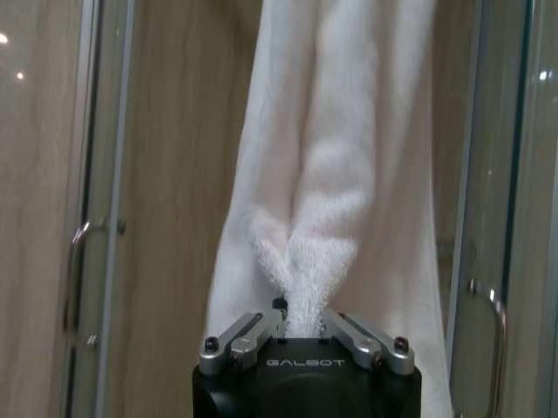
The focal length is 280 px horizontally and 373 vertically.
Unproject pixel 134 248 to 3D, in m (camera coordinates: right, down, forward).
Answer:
(-0.440, 0.076, 0.845)

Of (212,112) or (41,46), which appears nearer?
(41,46)

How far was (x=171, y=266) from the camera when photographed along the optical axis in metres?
0.908

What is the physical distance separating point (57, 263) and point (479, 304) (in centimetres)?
90.1

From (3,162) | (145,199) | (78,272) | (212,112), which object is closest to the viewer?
(78,272)

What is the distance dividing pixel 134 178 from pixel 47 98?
0.244 m

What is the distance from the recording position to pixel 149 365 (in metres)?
0.884

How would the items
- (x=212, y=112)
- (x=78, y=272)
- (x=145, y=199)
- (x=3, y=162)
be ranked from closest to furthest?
(x=78, y=272) < (x=3, y=162) < (x=145, y=199) < (x=212, y=112)

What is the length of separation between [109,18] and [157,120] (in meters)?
0.224

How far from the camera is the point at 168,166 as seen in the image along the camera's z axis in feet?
2.922

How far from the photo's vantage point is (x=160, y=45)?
0.861 meters

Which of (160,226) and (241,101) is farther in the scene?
(241,101)

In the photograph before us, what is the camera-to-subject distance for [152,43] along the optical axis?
2.773 feet

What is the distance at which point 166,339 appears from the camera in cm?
90.7

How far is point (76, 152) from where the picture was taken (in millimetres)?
726

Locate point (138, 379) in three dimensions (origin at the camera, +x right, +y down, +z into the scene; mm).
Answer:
(-441, 380, 866)

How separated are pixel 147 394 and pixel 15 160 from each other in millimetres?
601

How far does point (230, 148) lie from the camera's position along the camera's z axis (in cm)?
100.5

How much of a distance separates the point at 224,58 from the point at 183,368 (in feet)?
2.632

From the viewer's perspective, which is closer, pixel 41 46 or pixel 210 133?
pixel 41 46

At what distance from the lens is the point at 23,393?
2.278ft

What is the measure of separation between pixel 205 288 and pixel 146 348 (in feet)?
0.730

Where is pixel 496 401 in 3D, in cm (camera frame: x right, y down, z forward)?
(25.1, 16.4, 33.0)
